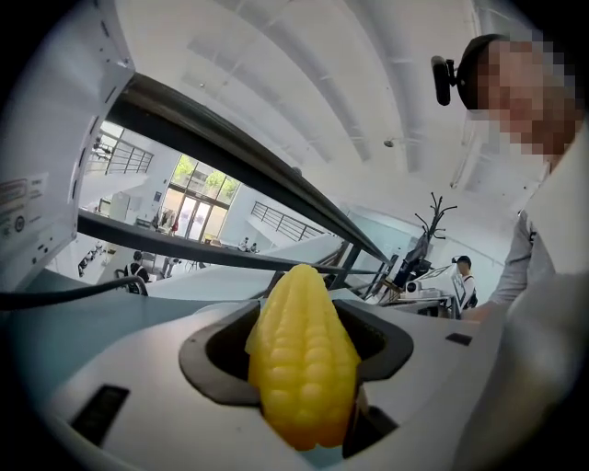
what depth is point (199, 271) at 177 cm
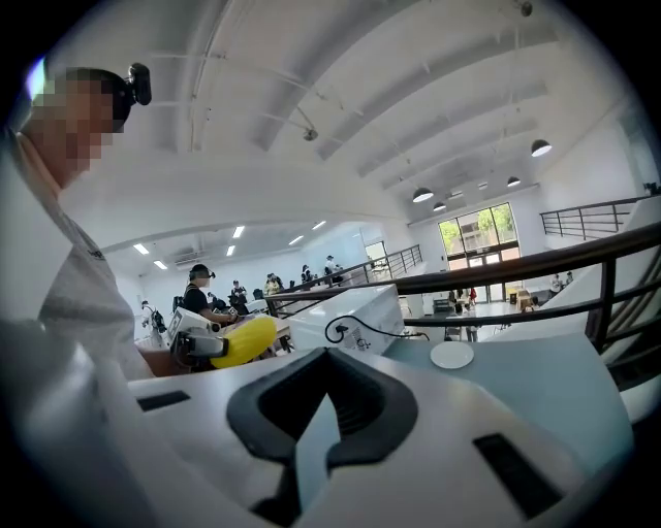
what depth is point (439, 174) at 428 cm
